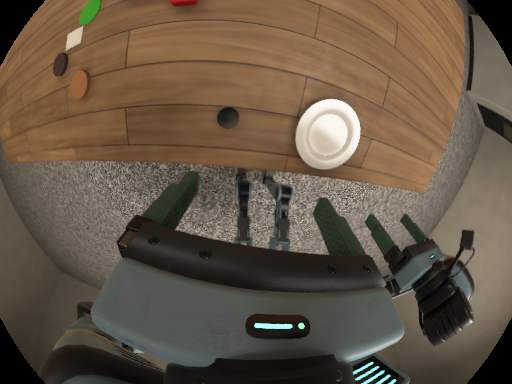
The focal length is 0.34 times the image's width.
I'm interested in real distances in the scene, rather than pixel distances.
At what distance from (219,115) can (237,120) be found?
1.45 inches

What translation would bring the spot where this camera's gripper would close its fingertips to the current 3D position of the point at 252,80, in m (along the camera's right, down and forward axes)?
(-0.010, -0.213, 0.126)

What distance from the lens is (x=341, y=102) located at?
0.299 m

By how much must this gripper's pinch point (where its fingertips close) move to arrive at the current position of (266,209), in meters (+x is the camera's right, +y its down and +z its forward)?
(0.095, 0.163, 1.452)

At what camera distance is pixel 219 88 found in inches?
11.08

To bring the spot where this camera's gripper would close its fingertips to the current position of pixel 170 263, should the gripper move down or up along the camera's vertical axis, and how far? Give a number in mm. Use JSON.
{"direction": "down", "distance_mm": 22}

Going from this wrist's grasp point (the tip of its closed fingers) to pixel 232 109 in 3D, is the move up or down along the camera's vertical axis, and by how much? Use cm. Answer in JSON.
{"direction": "up", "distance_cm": 16.0}

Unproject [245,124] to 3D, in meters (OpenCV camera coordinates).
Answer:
(-0.021, -0.137, 0.330)

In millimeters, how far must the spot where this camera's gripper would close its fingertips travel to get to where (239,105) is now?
232

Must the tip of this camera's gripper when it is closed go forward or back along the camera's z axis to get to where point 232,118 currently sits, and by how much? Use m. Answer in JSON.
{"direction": "forward", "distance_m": 0.160}

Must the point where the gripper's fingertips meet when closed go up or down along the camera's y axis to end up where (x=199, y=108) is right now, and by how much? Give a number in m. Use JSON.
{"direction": "up", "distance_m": 0.167}

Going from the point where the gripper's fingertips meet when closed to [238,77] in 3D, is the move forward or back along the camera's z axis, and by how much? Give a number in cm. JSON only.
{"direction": "forward", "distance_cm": 12.0}

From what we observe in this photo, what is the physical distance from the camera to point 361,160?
0.402m

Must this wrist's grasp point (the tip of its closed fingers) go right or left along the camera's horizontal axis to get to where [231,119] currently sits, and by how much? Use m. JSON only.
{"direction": "left", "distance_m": 0.051}

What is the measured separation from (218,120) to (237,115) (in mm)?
39

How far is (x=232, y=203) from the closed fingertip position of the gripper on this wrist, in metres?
1.393

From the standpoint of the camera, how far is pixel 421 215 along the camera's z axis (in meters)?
2.152

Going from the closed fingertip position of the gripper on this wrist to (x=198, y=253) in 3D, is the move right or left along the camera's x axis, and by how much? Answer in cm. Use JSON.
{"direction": "left", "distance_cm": 2.4}

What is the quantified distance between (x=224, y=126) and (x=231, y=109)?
1.47 inches

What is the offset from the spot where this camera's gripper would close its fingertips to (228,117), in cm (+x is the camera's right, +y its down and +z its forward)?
(-5.7, -14.7, 15.8)
